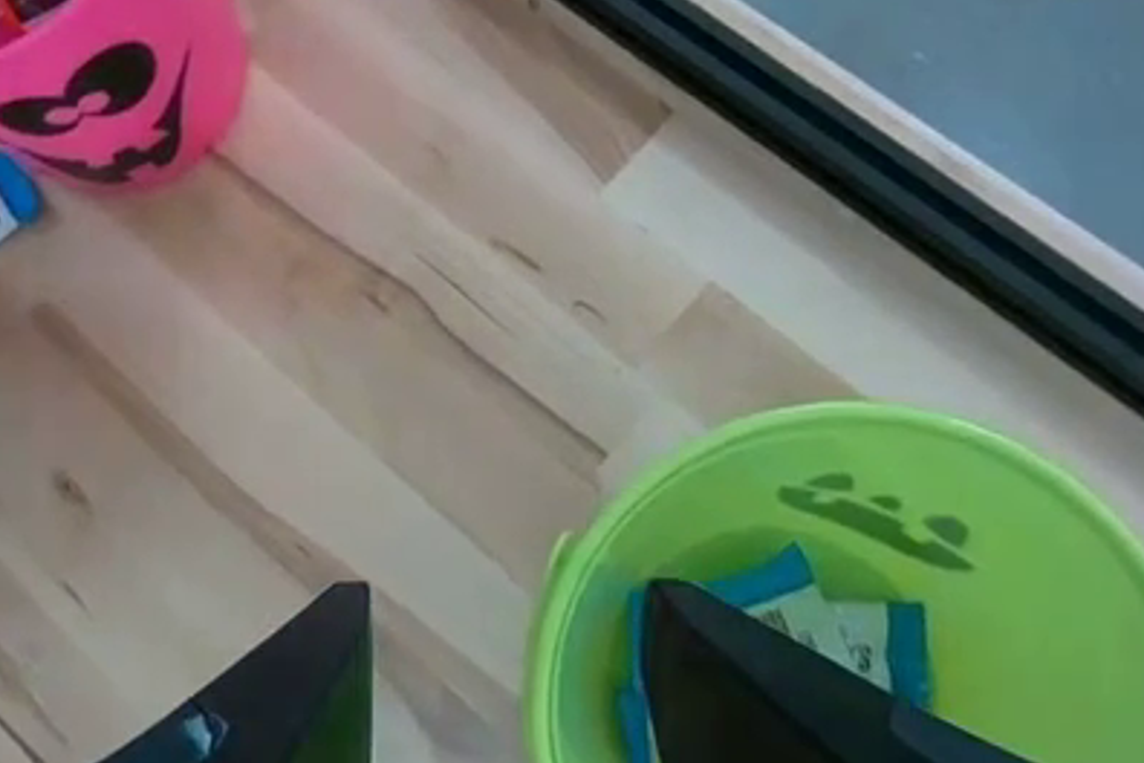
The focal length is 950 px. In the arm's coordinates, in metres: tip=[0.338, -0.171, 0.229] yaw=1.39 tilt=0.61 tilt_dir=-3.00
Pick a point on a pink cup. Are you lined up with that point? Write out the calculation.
Pink cup: at (105, 91)
Spot straight below the gripper: (614, 662)
Gap right in the picture: about -0.159 m
Gap up in the picture: about 0.188 m
Picture right, in the arm's axes = (cos(yaw), sin(yaw)) = (cos(1.39), sin(1.39)) = (0.180, 0.984)
Picture up, in the arm's axes = (-sin(yaw), cos(yaw)) = (-0.984, 0.180)
Move = gap right * picture right + gap up * picture up = -0.159 * (0.180, 0.984) + 0.188 * (-0.984, 0.180) = (-0.214, -0.123) m
New position = tip + move = (0.338, -0.171) + (-0.214, -0.123) = (0.124, -0.294) m
Distance to move = sqrt((-0.214)^2 + (-0.123)^2) = 0.247 m
Lined up (within 0.02 m)? 0.247 >= 0.02, so no
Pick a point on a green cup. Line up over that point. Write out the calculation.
Green cup: at (931, 515)
Spot straight below the gripper: (614, 662)
Gap right in the picture: about 0.091 m
Gap up in the picture: about 0.039 m
Picture right, in the arm's axes = (cos(yaw), sin(yaw)) = (cos(1.39), sin(1.39)) = (0.180, 0.984)
Picture up, in the arm's axes = (-sin(yaw), cos(yaw)) = (-0.984, 0.180)
Move = gap right * picture right + gap up * picture up = 0.091 * (0.180, 0.984) + 0.039 * (-0.984, 0.180) = (-0.022, 0.097) m
New position = tip + move = (0.338, -0.171) + (-0.022, 0.097) = (0.316, -0.074) m
Distance to move = sqrt((-0.022)^2 + 0.097^2) = 0.099 m
Already lined up (within 0.02 m)? 0.099 >= 0.02, so no
